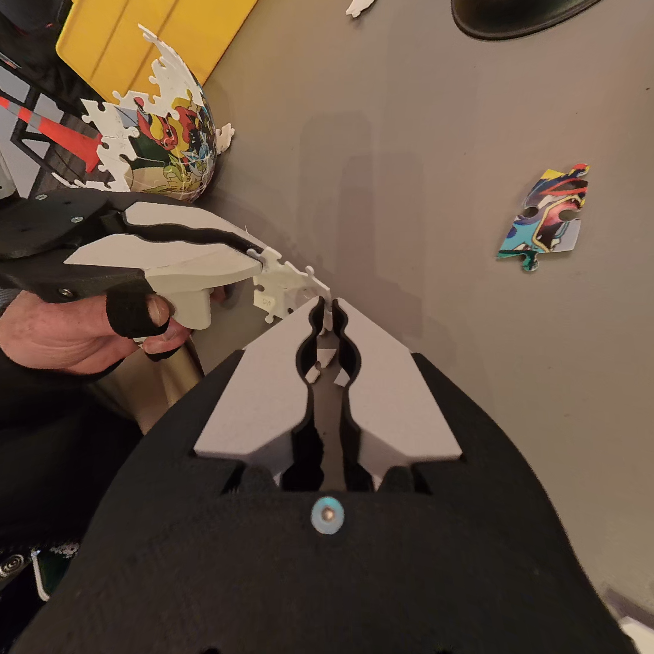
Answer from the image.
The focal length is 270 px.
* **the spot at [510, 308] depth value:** 12 centimetres
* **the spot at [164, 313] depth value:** 16 centimetres
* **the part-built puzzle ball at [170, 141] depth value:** 19 centimetres
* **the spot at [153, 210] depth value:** 17 centimetres
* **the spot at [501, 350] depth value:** 12 centimetres
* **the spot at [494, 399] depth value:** 12 centimetres
